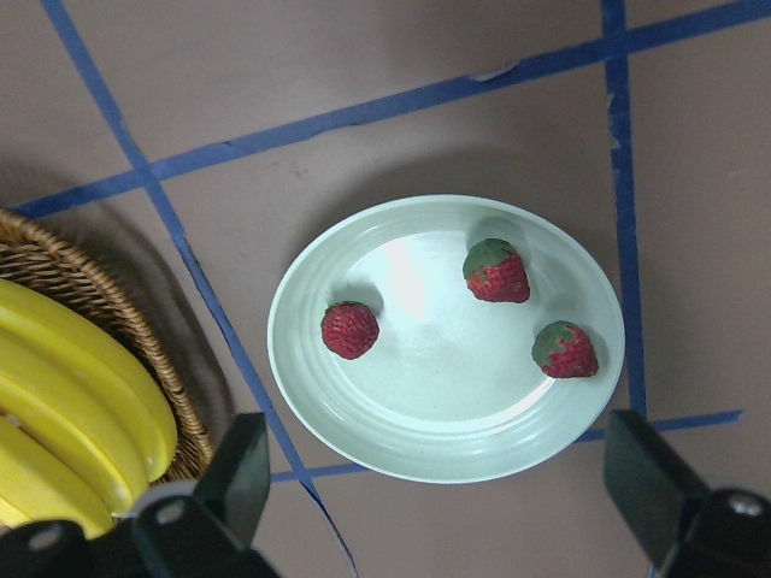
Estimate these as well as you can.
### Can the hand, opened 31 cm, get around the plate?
Yes.

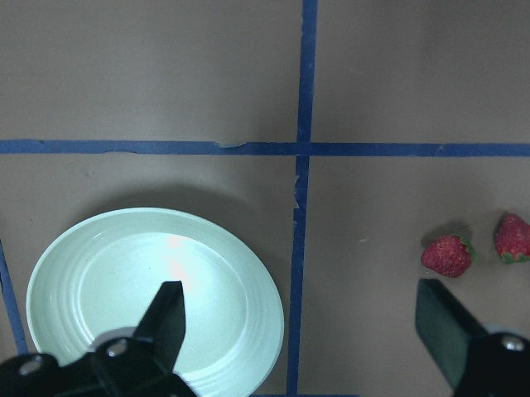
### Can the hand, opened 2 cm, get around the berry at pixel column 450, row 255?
No.

